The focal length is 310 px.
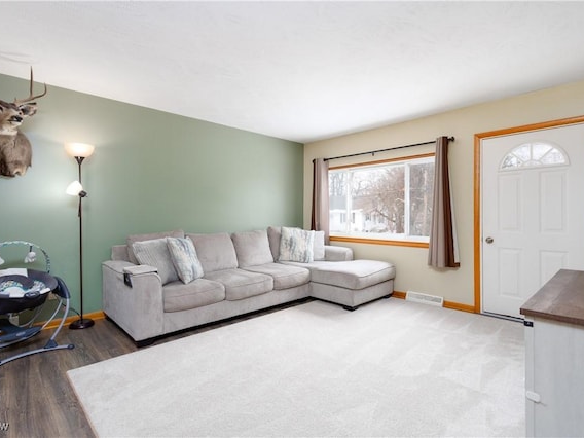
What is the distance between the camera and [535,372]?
1249 millimetres

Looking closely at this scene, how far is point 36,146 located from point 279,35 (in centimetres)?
268

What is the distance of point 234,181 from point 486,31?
11.5 feet

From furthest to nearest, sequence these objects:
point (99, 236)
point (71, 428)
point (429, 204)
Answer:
point (429, 204) > point (99, 236) > point (71, 428)

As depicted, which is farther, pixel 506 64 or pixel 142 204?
pixel 142 204

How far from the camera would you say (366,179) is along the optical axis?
16.8 ft

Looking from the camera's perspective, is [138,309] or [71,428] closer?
[71,428]

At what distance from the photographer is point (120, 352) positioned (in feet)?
8.69

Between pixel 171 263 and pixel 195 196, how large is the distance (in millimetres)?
1265

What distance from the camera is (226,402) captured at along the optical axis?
196 cm

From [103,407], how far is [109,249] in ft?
6.98

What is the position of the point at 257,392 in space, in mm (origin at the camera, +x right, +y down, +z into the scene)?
(-233, 1155, 2079)

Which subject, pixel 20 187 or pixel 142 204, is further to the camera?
pixel 142 204

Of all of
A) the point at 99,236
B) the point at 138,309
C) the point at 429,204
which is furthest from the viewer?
the point at 429,204

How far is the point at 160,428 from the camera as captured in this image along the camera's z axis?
170cm

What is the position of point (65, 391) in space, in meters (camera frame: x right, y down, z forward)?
(-1.52, 1.15, 2.03)

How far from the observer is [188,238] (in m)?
3.88

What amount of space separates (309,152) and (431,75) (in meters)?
3.01

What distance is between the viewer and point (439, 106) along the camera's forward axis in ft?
12.8

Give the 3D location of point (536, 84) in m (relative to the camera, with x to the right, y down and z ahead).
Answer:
(2.48, -1.37, 3.28)

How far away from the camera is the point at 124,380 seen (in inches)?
85.7

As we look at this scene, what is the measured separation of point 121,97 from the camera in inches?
137

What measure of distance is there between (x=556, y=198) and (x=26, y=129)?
5.45 meters
